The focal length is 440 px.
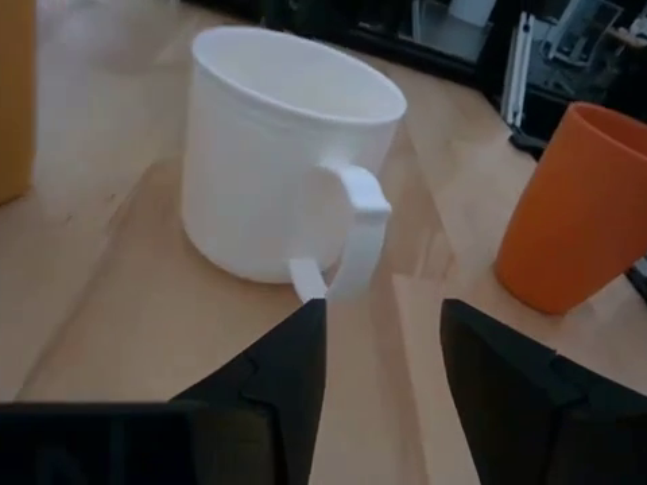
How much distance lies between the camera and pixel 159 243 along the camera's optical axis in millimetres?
212

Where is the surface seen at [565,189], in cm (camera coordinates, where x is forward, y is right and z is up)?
(20.9, 12.0, 2.6)

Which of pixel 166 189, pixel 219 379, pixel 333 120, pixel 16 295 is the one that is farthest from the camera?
pixel 166 189

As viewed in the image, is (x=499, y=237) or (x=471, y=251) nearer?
(x=471, y=251)

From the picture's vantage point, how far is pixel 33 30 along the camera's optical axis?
0.576 feet

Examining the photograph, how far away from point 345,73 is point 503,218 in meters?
0.191

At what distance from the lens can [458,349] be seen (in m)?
0.089

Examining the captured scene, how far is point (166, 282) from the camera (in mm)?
195

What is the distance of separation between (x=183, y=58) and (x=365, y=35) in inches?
11.02

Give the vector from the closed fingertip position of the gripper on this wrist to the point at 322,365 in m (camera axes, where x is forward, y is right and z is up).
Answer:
(-0.012, -0.017, -0.007)

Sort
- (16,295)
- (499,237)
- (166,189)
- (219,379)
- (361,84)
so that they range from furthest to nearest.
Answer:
(499,237) → (166,189) → (361,84) → (16,295) → (219,379)

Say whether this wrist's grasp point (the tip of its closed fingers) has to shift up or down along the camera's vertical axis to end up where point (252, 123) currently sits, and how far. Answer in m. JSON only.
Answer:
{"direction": "up", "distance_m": 0.060}

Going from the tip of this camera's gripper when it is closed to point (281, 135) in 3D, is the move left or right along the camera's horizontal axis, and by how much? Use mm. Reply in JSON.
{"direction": "left", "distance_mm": 31}

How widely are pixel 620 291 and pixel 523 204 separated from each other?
4.95 inches

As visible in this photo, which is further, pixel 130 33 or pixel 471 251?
pixel 130 33

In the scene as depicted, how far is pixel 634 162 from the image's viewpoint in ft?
0.592

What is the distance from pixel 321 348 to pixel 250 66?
146 millimetres

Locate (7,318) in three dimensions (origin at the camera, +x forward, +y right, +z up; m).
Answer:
(0.162, -0.114, -0.027)

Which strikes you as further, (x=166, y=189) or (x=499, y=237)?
(x=499, y=237)

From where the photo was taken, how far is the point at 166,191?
24.2 centimetres

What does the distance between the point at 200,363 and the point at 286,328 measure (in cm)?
9.6

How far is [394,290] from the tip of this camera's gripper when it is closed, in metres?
0.124

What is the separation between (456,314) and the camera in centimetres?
9.2

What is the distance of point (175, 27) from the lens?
1.460 ft

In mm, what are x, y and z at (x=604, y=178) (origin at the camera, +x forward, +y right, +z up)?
(191, 129, 29)

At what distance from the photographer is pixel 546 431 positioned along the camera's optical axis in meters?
0.058

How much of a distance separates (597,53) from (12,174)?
455.8 cm
